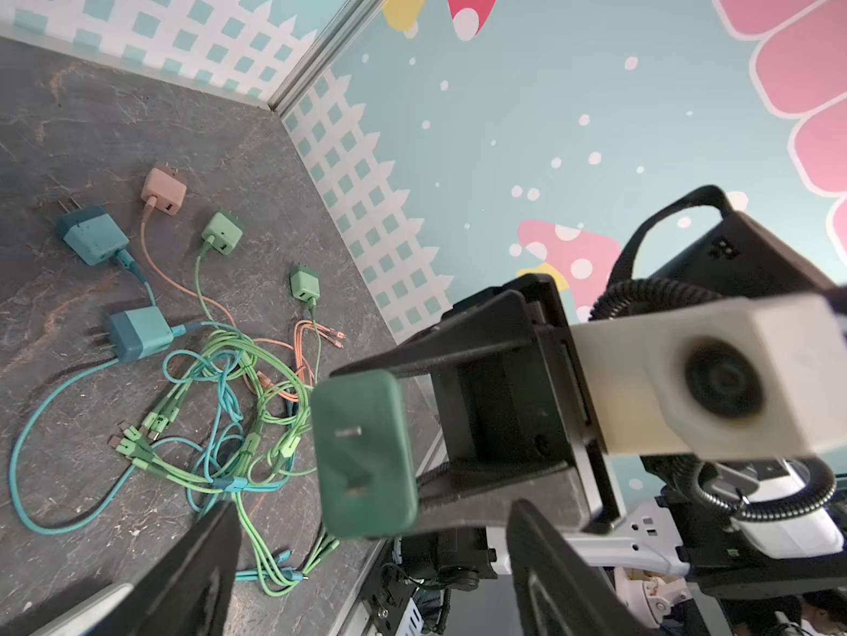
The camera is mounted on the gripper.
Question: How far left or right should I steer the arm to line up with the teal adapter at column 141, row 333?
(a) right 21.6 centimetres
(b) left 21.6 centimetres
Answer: b

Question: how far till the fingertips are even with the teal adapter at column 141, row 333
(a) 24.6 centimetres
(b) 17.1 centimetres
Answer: a

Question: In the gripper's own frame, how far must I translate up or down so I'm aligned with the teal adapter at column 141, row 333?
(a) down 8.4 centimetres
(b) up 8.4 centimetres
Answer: a

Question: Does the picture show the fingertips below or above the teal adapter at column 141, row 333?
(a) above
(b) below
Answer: b

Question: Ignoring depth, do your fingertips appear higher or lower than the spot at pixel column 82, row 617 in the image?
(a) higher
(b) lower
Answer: a

